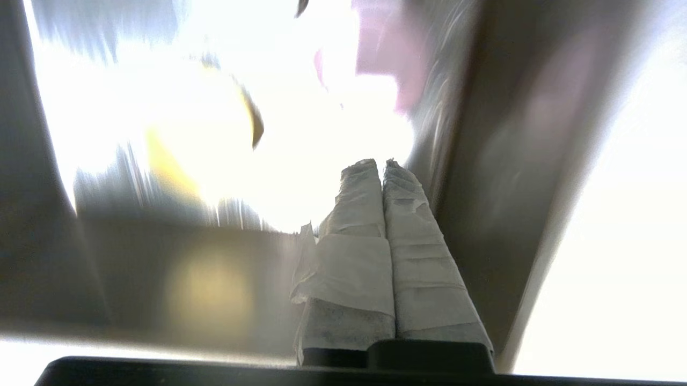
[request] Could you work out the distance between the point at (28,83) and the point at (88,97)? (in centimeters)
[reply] approx. 6.1 cm
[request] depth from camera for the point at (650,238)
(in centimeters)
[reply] approx. 23.2 cm
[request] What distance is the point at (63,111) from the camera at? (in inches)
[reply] approx. 15.0 in
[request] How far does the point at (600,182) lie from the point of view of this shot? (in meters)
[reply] approx. 0.221 m
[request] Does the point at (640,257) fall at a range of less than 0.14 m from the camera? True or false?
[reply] false
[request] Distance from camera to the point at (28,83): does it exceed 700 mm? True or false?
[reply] false
